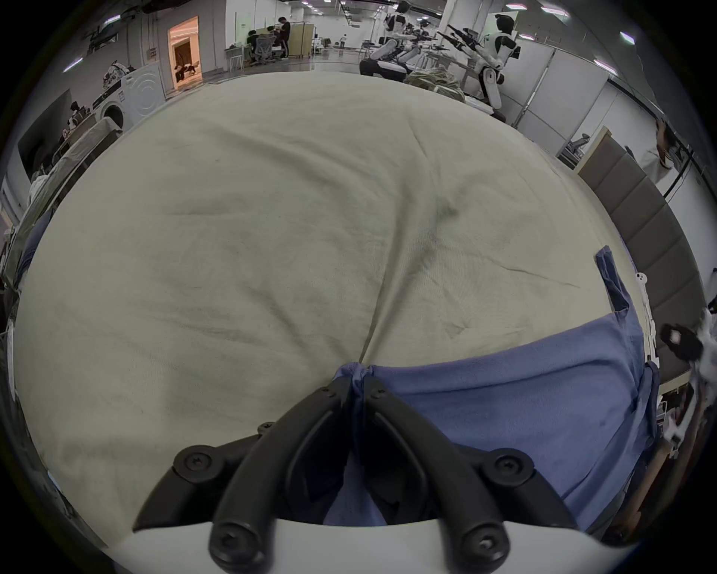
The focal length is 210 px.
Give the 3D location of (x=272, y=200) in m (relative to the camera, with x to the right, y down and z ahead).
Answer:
(-0.062, -0.063, 0.136)

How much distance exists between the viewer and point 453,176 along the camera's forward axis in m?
0.19

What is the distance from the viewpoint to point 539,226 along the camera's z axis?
19.0 centimetres

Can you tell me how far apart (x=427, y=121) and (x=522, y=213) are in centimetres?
22.2

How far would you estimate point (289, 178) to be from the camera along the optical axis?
0.489 ft

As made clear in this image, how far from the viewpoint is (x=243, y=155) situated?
0.525 ft

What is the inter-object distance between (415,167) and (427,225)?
0.267 feet

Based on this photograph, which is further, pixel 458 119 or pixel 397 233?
pixel 458 119

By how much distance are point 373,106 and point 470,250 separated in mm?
310

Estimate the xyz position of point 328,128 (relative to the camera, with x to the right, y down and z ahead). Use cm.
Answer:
(-3.6, -18.7, 20.2)

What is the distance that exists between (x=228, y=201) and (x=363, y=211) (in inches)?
3.99

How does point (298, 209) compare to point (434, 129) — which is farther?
point (434, 129)

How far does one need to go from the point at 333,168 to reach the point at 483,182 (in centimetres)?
17.4

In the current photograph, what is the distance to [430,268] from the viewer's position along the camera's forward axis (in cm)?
13.6

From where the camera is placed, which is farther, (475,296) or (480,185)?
(480,185)

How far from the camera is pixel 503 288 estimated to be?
135 millimetres

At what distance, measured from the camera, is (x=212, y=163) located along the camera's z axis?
6.00 inches

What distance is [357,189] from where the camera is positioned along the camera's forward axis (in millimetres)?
152

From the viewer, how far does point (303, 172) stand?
0.15m

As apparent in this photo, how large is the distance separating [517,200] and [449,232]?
6.28 inches

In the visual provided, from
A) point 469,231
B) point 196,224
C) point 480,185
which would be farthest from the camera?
point 480,185

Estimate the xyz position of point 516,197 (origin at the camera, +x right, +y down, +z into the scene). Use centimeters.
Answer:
(20.3, -11.7, 20.8)

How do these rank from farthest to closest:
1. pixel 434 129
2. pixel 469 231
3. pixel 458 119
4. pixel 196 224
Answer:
pixel 458 119 → pixel 434 129 → pixel 469 231 → pixel 196 224
